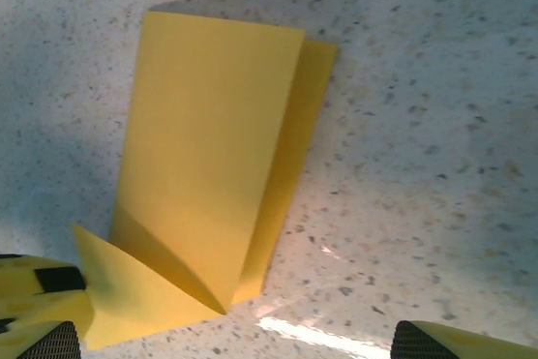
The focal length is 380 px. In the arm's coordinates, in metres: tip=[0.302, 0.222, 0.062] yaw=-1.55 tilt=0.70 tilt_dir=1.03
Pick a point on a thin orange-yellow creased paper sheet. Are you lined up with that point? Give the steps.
Thin orange-yellow creased paper sheet: pixel (226, 93)
Spot straight below the gripper: (322, 281)
Offset right in the picture ≈ -0.033 m
Offset up in the picture ≈ 0.068 m
Picture right, in the arm's axes = (cos(yaw), sin(yaw)) = (cos(-1.55), sin(-1.55)) = (0.021, -1.000)
Picture up, in the arm's axes = (-sin(yaw), cos(yaw)) = (1.000, 0.021)
Move = offset right × picture right + offset up × picture up = -0.033 × (0.021, -1.000) + 0.068 × (1.000, 0.021) = (0.067, 0.034) m
Target = tip + move = (0.302, 0.222) + (0.067, 0.034) = (0.369, 0.256) m
Distance to move = √(0.067² + 0.034²) = 0.075 m
Lined up (within 0.02 m)? 0.075 ≥ 0.02, so no
